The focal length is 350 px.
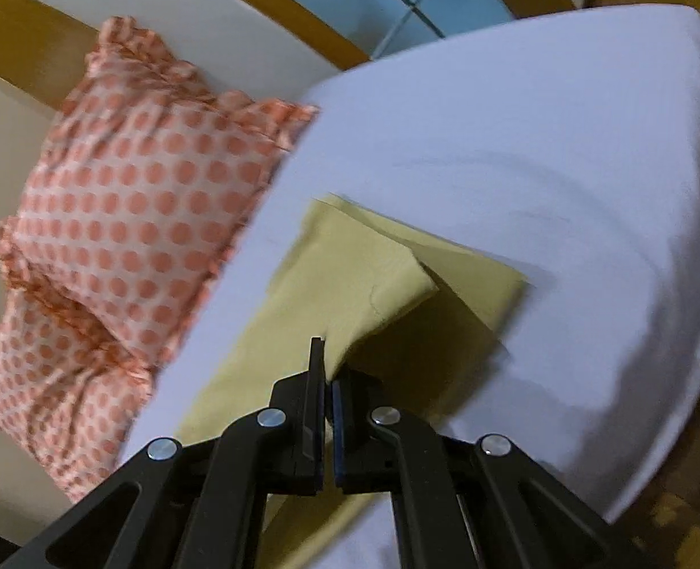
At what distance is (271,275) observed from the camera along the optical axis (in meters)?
0.273

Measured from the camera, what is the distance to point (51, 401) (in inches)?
18.59

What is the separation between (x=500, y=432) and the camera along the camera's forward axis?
0.309ft

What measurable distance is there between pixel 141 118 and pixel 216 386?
1.181 feet

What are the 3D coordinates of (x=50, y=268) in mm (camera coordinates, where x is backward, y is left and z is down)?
(-409, 471, -15)

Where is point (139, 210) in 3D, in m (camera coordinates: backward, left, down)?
(-0.371, 0.259, -0.088)

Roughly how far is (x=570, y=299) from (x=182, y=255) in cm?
41.2

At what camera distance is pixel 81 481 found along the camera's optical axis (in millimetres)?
446

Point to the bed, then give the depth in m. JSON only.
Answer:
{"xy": [557, 156], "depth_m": 0.113}

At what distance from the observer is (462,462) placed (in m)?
0.073

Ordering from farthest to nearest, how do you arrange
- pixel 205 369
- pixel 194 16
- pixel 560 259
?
1. pixel 194 16
2. pixel 205 369
3. pixel 560 259

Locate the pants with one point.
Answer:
(357, 281)

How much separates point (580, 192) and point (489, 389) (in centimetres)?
7.4

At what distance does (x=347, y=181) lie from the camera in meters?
0.248

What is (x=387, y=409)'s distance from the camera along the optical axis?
0.084m

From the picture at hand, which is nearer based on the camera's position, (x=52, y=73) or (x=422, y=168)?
(x=422, y=168)

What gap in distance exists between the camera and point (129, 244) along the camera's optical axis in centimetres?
37.7

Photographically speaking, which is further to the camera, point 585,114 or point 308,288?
point 308,288

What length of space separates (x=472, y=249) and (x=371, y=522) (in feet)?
0.374
